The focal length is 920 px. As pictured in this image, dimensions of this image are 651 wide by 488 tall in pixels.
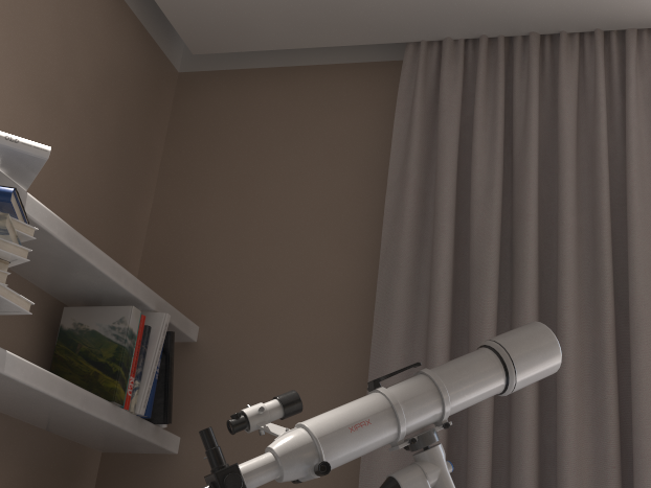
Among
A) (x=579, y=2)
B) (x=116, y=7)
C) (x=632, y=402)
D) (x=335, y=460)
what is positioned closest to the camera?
(x=335, y=460)

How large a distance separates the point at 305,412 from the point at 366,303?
13.9 inches

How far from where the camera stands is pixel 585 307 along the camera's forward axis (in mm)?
2360

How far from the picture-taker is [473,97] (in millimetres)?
2789

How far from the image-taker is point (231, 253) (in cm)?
286

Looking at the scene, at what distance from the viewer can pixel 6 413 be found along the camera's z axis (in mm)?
2306

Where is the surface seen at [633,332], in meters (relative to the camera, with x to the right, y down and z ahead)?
(0.77, 0.22, 2.23)

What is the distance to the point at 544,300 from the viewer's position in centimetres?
243

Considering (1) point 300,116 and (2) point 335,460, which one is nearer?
(2) point 335,460

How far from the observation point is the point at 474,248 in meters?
2.49

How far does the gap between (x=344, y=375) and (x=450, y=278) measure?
1.35 feet

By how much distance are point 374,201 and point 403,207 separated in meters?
0.18

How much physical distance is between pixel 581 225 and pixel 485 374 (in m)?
0.85

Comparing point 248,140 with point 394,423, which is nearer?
point 394,423

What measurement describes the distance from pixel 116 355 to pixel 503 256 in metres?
1.05

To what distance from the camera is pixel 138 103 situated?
296 centimetres

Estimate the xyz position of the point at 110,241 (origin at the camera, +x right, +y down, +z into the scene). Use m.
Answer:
(-0.62, -0.01, 2.78)

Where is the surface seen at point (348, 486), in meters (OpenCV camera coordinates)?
(0.06, 0.65, 2.46)

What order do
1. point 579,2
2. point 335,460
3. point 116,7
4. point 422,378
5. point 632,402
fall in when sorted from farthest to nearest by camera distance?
point 116,7 > point 579,2 > point 632,402 > point 422,378 > point 335,460

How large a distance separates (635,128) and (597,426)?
2.83 ft

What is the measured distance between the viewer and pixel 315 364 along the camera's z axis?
104 inches

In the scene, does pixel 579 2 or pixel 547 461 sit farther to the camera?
pixel 579 2

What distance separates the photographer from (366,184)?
2829 mm
